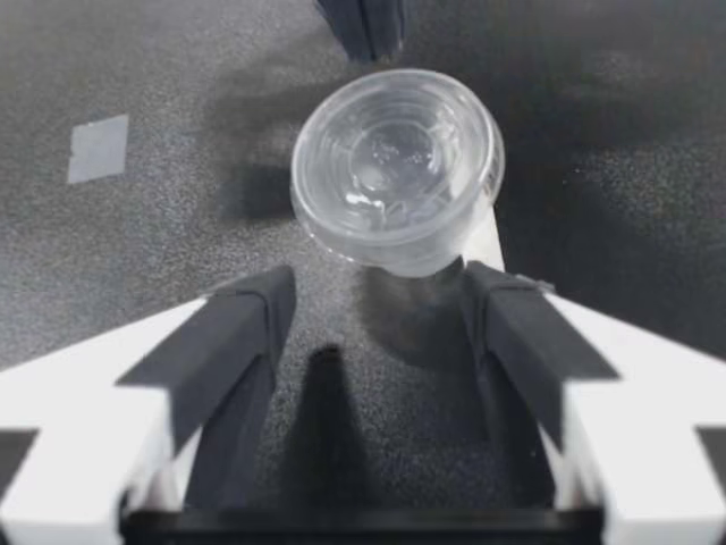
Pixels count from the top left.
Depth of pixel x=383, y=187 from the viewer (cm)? About 14.4 cm
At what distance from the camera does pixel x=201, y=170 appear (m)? About 0.198 m
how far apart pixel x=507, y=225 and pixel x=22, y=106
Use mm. About 158 mm
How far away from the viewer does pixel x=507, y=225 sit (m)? About 0.169 m
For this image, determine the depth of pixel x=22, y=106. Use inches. About 8.9 in
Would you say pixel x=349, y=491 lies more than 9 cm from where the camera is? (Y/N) Y
